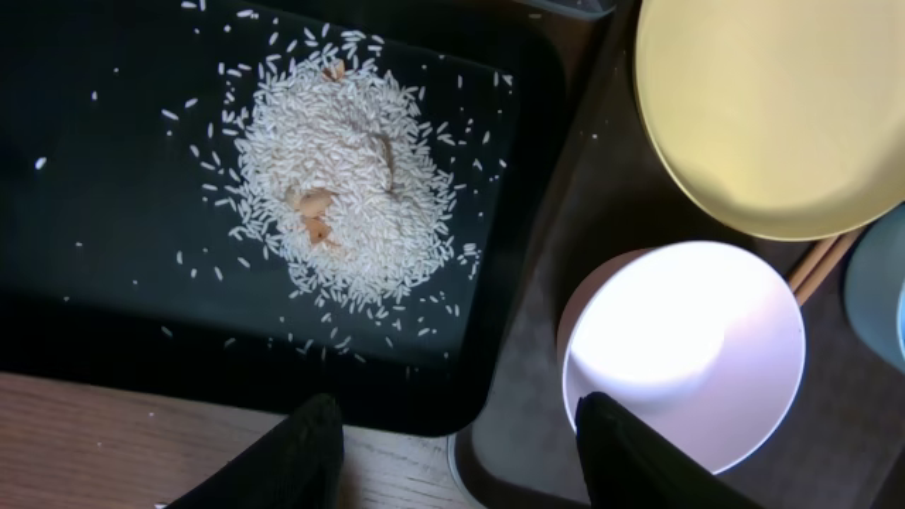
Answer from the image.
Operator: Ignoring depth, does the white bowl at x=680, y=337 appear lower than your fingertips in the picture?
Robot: No.
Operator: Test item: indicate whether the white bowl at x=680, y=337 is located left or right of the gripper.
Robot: That's right.
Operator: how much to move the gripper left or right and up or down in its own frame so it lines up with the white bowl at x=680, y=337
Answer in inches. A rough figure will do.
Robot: Shift 5 in right and 3 in down.
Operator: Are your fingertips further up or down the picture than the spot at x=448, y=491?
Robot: The fingertips are further up in the picture.
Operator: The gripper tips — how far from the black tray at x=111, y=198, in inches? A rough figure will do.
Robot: 8 in from the fingertips.
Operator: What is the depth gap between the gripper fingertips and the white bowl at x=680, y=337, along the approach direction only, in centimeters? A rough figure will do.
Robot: 14 cm or so.
